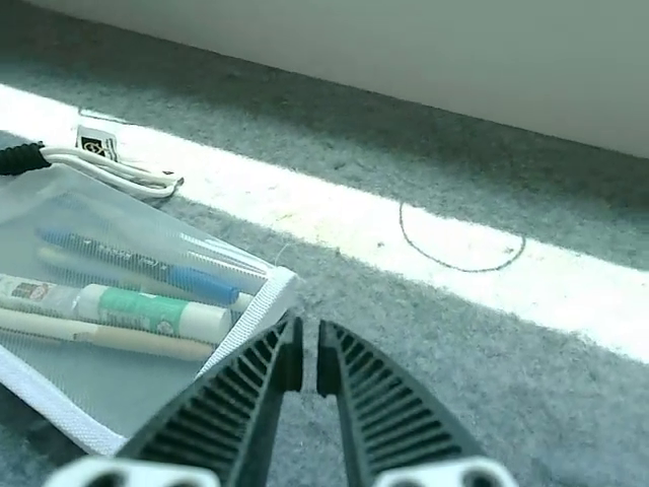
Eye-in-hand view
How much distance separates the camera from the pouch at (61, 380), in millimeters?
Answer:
It's about 235 mm away.
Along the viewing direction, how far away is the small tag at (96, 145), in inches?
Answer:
About 12.9 in.
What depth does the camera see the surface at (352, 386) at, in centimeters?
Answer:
Looks like 10.2 cm.
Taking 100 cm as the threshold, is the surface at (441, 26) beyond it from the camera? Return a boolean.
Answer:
false
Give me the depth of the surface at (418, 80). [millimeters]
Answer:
The surface at (418, 80) sits about 448 mm away.
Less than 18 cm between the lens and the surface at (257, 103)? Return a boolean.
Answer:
false
